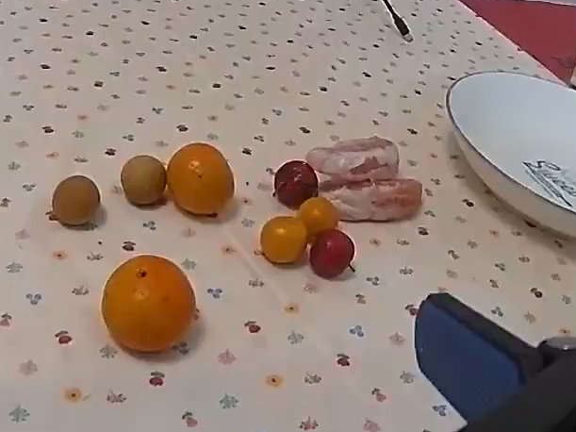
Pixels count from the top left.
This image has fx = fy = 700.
Can the camera see the large orange right now? Write 1 for yes and 0 for no. Answer: 1
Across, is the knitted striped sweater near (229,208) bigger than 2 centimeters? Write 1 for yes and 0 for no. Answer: not in frame
